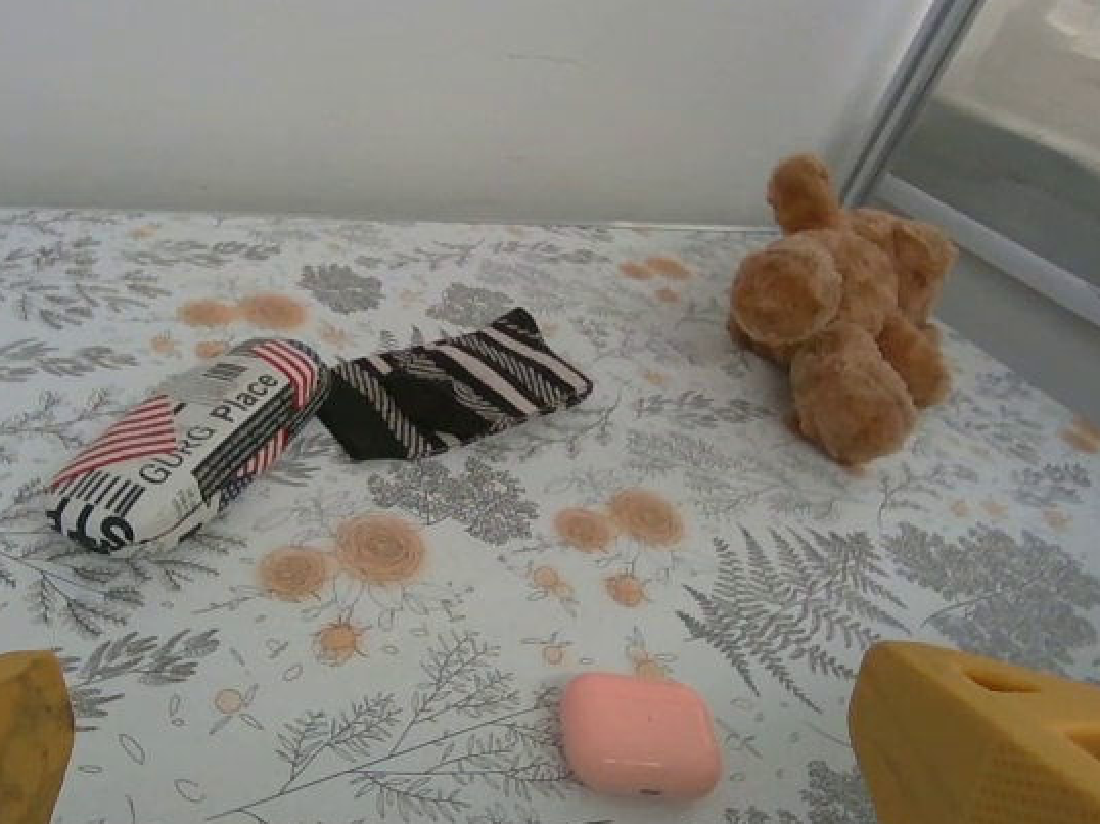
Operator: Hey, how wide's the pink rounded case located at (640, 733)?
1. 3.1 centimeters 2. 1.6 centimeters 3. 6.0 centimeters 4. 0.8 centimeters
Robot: 3. 6.0 centimeters
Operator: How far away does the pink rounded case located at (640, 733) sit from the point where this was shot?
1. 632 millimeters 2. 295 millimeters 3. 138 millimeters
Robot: 2. 295 millimeters
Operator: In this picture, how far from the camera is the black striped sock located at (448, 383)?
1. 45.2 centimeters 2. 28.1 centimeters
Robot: 1. 45.2 centimeters
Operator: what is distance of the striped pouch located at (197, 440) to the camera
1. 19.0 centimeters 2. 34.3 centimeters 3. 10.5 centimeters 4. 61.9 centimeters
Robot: 2. 34.3 centimeters
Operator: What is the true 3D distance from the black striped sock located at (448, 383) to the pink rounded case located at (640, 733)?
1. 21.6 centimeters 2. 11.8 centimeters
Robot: 1. 21.6 centimeters
